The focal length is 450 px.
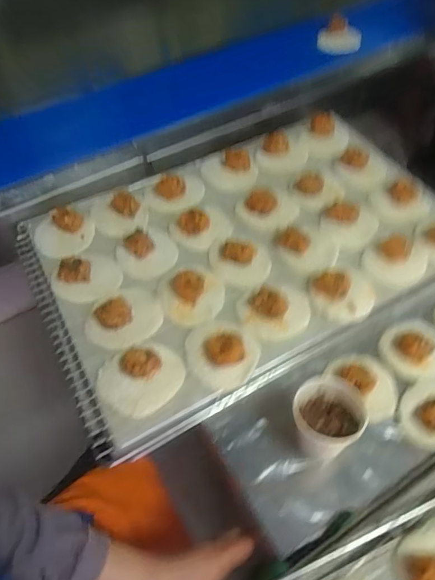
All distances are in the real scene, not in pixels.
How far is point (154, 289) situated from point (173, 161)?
28.8 cm

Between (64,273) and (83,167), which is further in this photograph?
(83,167)

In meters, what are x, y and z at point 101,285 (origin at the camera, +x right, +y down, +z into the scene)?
(-0.164, -0.007, 0.641)

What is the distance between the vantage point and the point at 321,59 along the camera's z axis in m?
0.994

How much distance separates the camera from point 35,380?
4.679 feet

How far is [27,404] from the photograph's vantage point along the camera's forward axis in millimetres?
1384

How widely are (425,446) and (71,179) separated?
0.670 metres

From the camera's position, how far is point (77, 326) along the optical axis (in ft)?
1.965

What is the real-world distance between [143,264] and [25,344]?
1003mm

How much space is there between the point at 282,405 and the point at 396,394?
0.144 metres

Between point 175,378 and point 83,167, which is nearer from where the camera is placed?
point 175,378

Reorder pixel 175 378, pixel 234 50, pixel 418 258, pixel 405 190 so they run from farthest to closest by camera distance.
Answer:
pixel 234 50 > pixel 405 190 > pixel 418 258 > pixel 175 378

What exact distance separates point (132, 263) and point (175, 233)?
3.15 inches

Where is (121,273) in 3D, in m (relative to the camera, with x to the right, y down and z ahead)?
(-0.136, -0.024, 0.644)

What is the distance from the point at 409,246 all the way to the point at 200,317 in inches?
12.24

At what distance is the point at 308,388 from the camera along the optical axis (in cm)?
50.3

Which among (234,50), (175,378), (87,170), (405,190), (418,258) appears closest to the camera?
(175,378)

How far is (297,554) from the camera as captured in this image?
468mm

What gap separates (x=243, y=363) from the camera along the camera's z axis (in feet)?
1.807

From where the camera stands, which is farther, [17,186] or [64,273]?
[17,186]

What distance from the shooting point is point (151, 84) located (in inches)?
38.63

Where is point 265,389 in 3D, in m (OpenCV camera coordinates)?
(0.063, 0.128, 0.587)

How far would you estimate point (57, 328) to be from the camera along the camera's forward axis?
2.011 ft
